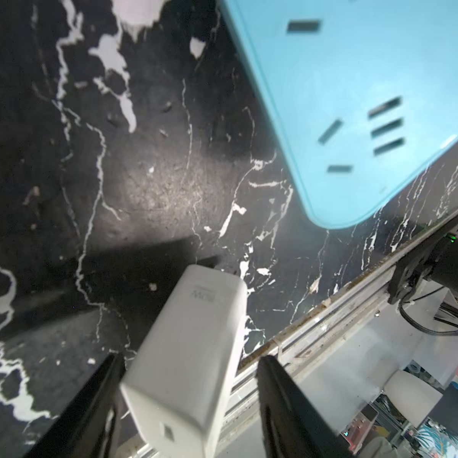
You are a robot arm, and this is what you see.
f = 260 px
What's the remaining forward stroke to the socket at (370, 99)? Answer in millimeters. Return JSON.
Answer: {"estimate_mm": 15}
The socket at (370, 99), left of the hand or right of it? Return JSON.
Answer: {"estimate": "right"}
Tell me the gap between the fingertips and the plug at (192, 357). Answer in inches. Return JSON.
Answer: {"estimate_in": 0.3}
